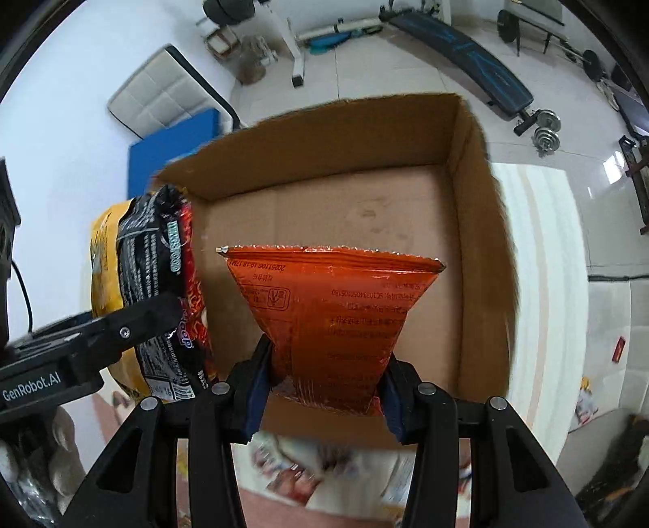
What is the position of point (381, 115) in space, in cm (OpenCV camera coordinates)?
(4.6, -12.6, 16.4)

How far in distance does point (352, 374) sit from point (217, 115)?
900mm

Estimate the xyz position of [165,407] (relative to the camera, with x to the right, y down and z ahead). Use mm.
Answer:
(-53, 44, 63)

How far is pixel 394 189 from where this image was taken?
0.240 meters

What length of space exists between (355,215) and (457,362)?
18.3 centimetres

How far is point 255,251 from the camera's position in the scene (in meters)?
0.073

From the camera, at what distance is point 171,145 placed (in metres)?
0.664

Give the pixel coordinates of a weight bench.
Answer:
[463, 44]

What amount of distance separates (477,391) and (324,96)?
4.761 ft

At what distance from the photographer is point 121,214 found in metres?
0.109

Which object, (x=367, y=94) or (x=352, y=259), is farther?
(x=367, y=94)

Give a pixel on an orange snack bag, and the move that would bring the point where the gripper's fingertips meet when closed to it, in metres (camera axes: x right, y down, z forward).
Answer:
(336,317), offset (0.003, -0.024, -0.055)

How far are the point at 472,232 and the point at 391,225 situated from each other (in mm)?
84

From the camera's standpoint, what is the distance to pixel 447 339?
21.4 cm

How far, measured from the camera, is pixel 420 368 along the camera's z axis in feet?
0.718

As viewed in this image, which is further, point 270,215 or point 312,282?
point 270,215

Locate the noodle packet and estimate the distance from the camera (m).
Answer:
[162, 284], 0.109 m

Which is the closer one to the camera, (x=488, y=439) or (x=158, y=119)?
(x=488, y=439)

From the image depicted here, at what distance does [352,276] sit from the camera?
0.231ft

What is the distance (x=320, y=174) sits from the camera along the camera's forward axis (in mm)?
262
